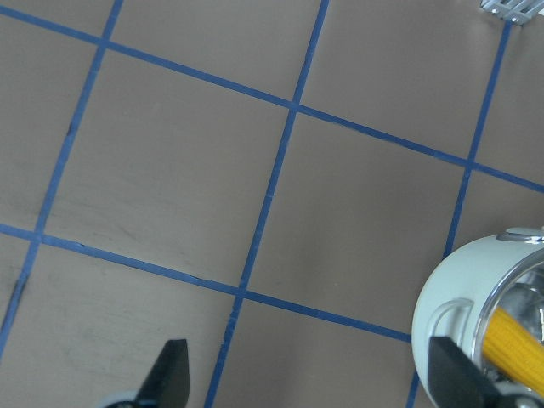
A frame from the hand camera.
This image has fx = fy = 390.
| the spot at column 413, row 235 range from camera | 50 cm |
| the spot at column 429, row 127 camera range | 51 cm |
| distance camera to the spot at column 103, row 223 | 45 cm |
